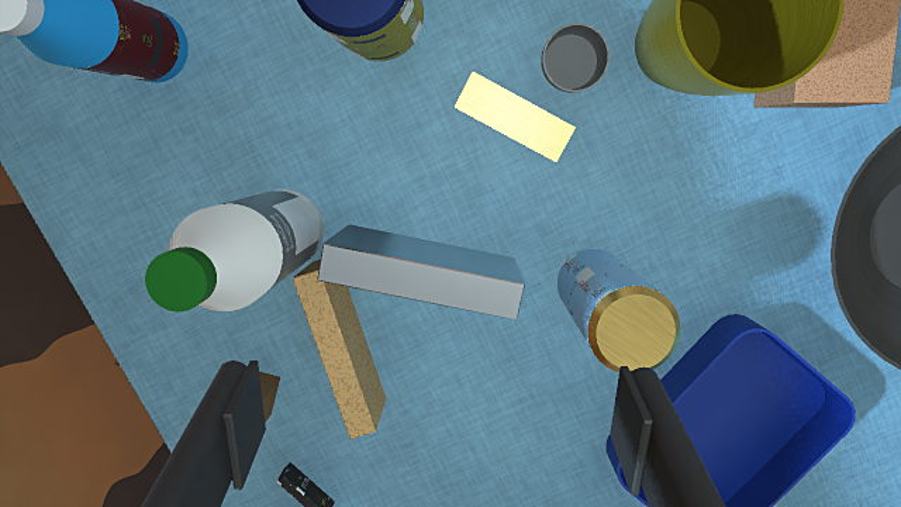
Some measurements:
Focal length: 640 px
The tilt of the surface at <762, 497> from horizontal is 90°.
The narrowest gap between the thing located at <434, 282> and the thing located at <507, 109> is 7.9 cm.
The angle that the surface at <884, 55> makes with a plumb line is 90°.
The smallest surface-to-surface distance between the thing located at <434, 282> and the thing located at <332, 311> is 0.5 cm.
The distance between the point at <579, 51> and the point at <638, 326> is 21.3 cm.
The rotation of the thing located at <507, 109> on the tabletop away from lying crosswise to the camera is 28°.
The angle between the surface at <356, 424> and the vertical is 90°.
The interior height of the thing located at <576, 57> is 2.5 cm.
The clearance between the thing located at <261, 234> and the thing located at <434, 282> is 1.8 cm.
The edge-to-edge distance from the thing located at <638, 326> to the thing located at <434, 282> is 3.5 cm.
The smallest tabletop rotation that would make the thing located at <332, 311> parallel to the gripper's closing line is 72°.
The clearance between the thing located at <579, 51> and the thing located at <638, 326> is 11.6 cm.
